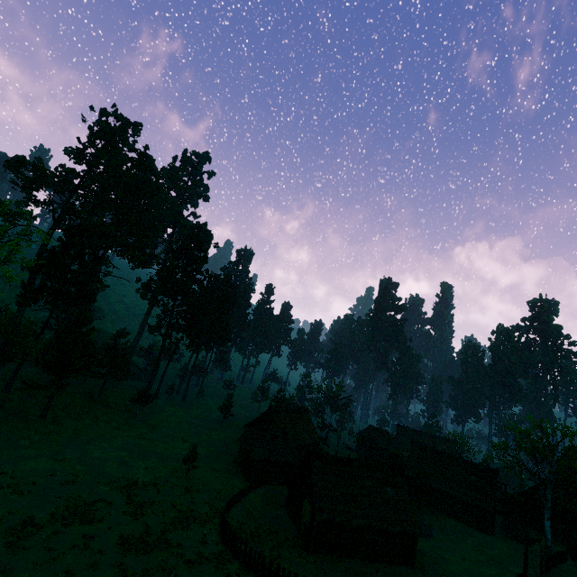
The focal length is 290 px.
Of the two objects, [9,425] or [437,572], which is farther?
[9,425]

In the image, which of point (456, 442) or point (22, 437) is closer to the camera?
point (22, 437)

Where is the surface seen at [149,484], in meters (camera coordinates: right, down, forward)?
(-14.61, 20.57, 30.27)

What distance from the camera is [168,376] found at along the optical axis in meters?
78.4

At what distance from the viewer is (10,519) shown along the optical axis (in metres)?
20.8

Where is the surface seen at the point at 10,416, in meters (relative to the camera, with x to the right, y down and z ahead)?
(-33.02, 15.14, 34.25)

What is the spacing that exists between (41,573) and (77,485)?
36.9 ft

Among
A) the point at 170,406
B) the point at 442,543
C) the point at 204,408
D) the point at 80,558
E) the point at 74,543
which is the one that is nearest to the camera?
the point at 80,558

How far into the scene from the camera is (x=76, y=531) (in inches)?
846

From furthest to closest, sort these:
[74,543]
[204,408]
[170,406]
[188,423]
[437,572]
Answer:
1. [204,408]
2. [170,406]
3. [188,423]
4. [437,572]
5. [74,543]

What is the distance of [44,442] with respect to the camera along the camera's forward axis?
108 feet

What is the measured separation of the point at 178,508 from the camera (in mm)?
27562

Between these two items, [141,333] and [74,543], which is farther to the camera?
[141,333]

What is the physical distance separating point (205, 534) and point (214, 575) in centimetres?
449

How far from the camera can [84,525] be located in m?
22.4

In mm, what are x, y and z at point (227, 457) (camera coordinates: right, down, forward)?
(-9136, 25378, 43312)

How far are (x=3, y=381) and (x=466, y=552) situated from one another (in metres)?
64.8

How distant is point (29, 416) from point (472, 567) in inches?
2149

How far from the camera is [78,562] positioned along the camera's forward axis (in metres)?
18.7

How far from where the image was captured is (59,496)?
24984mm

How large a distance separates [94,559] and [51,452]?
701 inches

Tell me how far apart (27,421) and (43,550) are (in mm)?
22227

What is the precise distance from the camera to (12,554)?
1789cm
